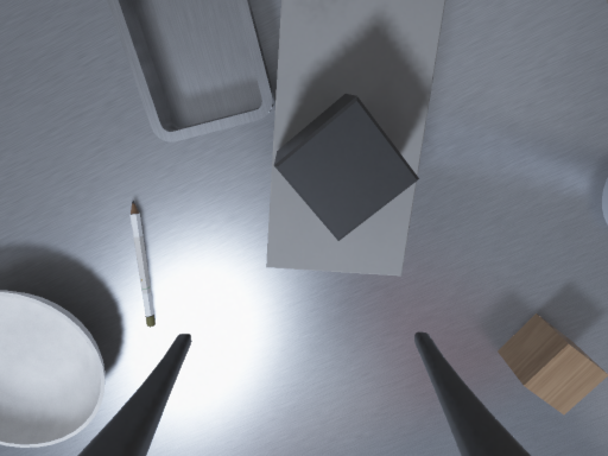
the pencil at [143, 266] camera distance ... 34.7 cm
farther of the box at [392, 89] and the bowl at [45, 372] ... the bowl
farther from camera (the cube at [344, 166] vs point [405, 315]) ... point [405, 315]
nearer to lens (point [444, 76] / point [378, 317]) ... point [444, 76]
estimated depth of point [198, 235] ... 34.7 cm
